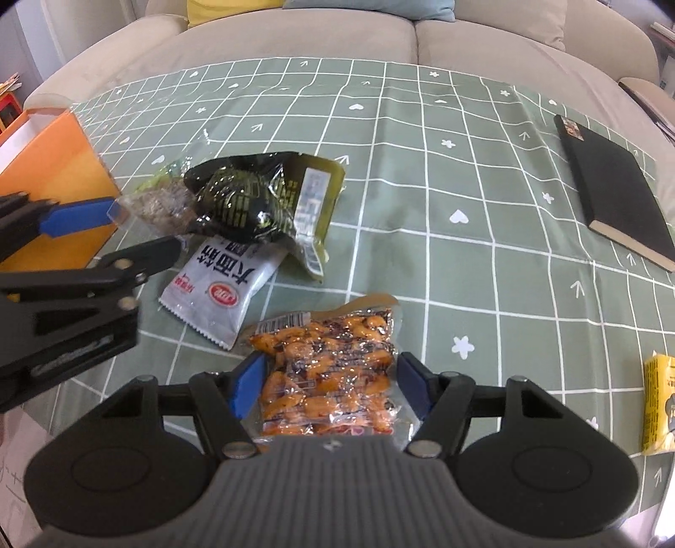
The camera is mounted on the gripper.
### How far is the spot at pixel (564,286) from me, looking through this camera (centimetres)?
The camera is 18.0 centimetres from the spot at pixel (564,286).

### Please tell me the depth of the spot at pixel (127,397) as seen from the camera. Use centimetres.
Approximately 7.0 centimetres.

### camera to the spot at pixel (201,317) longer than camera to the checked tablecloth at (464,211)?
no

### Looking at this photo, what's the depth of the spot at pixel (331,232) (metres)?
It's about 0.206 metres away.

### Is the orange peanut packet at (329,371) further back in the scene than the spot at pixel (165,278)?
no

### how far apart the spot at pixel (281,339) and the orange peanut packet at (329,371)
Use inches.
It's about 1.1 inches.

